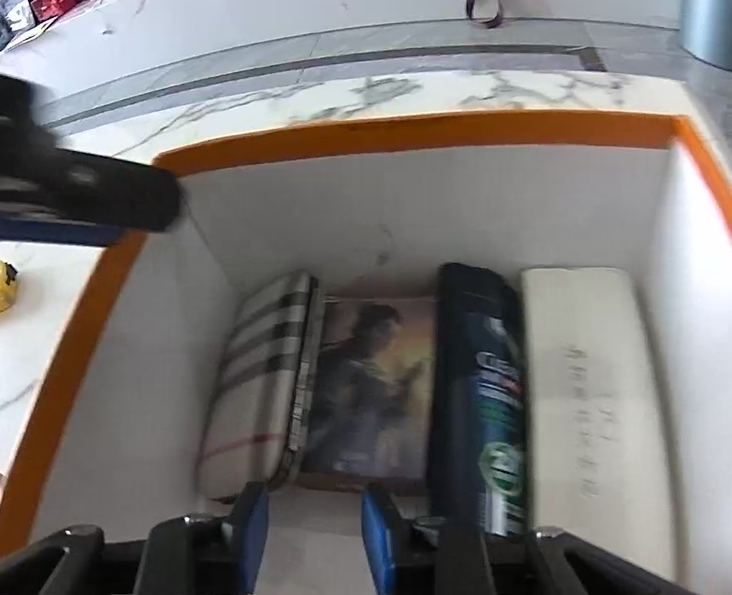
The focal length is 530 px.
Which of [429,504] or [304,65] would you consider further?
[304,65]

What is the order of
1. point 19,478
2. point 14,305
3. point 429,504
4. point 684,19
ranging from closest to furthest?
1. point 19,478
2. point 429,504
3. point 14,305
4. point 684,19

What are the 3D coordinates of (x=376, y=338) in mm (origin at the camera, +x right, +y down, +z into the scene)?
(5, 18, 242)

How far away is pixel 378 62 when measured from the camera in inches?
53.96

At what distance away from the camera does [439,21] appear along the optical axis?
1.489 m

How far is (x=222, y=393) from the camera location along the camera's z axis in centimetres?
23.4

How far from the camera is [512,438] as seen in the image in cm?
19.6

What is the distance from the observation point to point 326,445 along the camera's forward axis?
0.212 m

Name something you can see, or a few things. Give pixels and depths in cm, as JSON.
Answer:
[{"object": "picture-cover book", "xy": [376, 379], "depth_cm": 22.9}, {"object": "white slab", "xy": [588, 407], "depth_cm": 20.0}, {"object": "dark shampoo bottle", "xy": [480, 393], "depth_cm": 20.7}, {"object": "plaid case", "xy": [258, 387], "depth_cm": 22.0}]

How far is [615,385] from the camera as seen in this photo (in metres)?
0.204

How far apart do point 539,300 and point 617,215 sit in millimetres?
53

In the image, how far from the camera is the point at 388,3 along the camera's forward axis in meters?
1.466

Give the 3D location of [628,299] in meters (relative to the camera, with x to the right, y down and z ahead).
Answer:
(0.121, -0.002, 0.229)

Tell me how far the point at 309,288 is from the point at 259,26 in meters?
1.607

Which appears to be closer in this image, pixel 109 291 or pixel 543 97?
pixel 109 291

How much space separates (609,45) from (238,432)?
59.26 inches

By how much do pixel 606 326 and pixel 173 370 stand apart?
0.617 feet

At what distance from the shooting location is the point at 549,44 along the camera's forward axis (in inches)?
51.48
